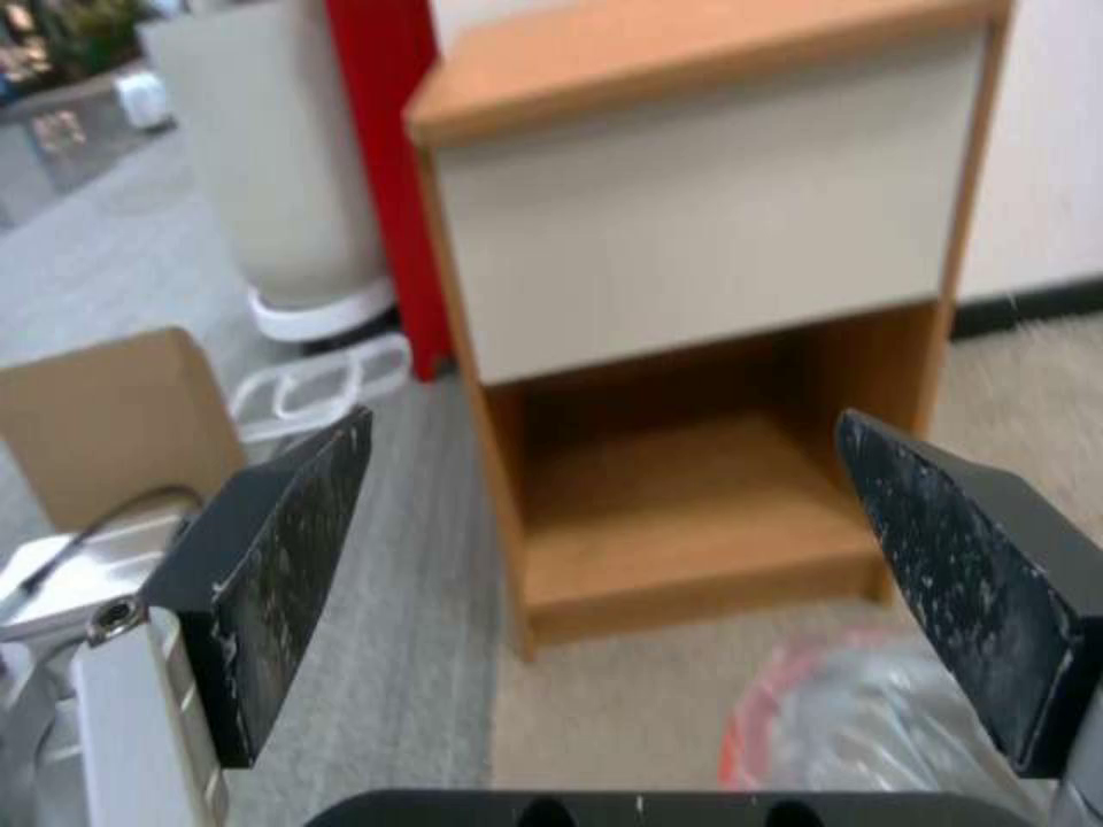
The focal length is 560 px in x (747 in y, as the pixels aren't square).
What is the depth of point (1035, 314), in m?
0.868
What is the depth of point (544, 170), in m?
0.378
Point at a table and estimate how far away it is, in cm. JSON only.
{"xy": [711, 229], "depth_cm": 40.3}
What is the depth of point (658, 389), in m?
0.769
